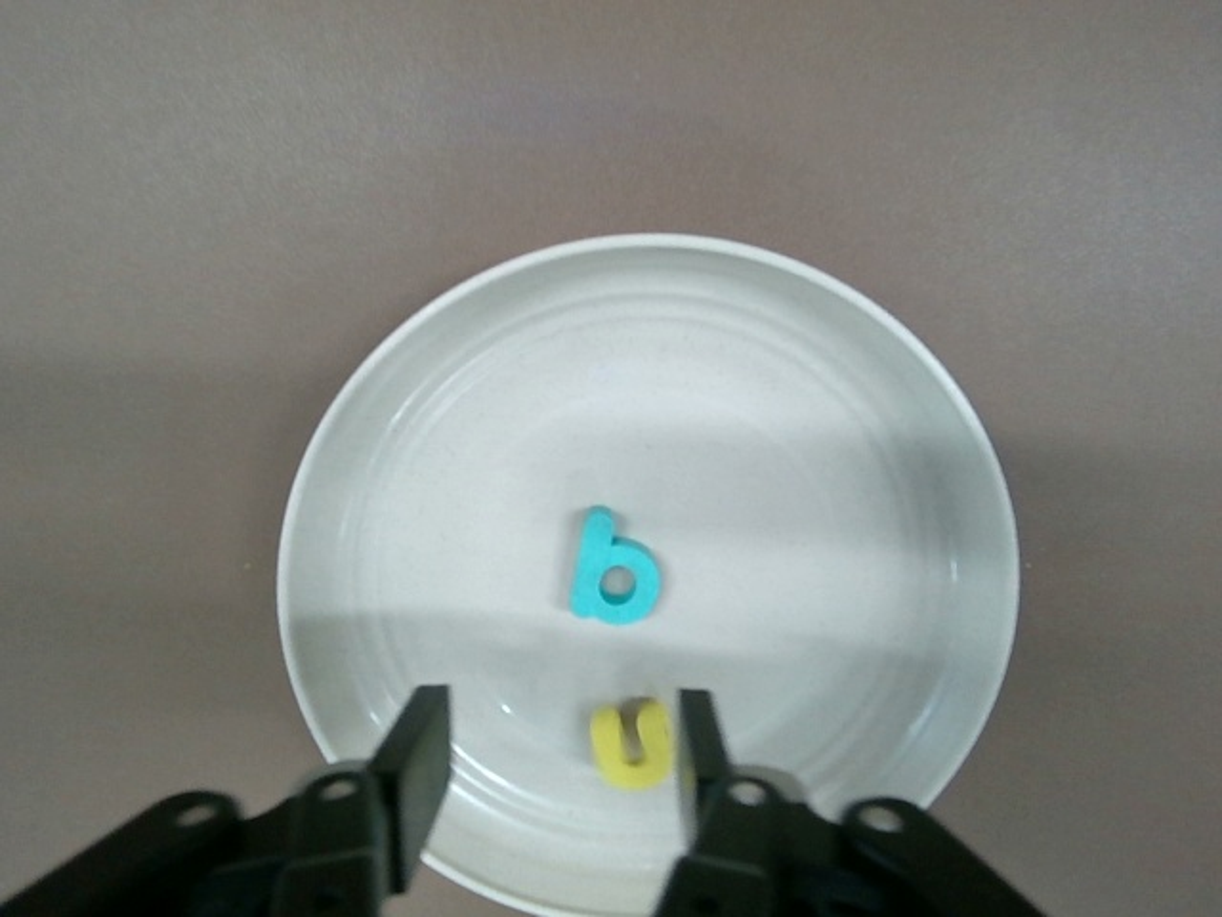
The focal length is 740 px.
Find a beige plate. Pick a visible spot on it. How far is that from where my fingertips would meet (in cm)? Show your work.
Where the fingertips would meet: at (567, 730), depth: about 16.4 cm
Beige plate: at (764, 423), depth: about 20.8 cm
Forward = object depth - fingertip depth = 20.8 - 16.4 = 4.4 cm
Right of the fingertips: about 5.3 cm
Down from the fingertips: about -7.1 cm
Straight-line distance = sqrt(forward^2 + right^2 + down^2) = sqrt(4.4^2 + 5.3^2 + (-7.1)^2) = 9.9 cm
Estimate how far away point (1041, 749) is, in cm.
23.3
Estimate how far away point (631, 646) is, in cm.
22.2
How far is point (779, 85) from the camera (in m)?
0.194
